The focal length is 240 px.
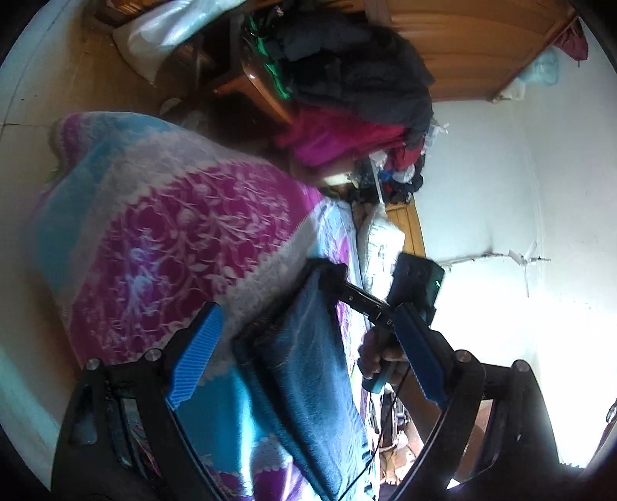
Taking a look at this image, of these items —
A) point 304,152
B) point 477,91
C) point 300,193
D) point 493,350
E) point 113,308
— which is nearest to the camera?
point 113,308

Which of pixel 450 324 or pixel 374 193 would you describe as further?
pixel 450 324

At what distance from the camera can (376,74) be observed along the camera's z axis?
624 mm

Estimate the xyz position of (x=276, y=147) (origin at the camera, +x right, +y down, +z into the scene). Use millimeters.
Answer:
(-114, -402, 908)

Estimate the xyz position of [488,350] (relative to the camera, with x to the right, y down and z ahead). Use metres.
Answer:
(1.971, 1.111, 1.801)

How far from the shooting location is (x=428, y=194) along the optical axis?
187.1cm

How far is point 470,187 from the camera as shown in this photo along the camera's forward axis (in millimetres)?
1755

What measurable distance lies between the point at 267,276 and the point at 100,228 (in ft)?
0.407

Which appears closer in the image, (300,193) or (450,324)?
(300,193)

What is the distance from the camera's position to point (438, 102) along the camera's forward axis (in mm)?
1705

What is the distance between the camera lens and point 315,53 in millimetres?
609

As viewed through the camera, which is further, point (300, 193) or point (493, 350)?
point (493, 350)

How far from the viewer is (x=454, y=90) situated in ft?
4.712

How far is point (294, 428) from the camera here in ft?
0.460

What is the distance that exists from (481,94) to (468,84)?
0.334 m

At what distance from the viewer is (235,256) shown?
14.9 centimetres

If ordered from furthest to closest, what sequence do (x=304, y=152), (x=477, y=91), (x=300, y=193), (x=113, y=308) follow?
(x=477, y=91), (x=304, y=152), (x=300, y=193), (x=113, y=308)

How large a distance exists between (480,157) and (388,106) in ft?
5.672

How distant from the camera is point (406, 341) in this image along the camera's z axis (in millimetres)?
100

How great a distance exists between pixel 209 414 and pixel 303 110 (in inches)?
33.41

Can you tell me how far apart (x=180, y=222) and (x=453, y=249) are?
226.5 cm

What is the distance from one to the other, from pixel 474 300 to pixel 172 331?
250.2cm

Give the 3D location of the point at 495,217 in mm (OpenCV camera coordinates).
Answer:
(1808, -274, 1711)
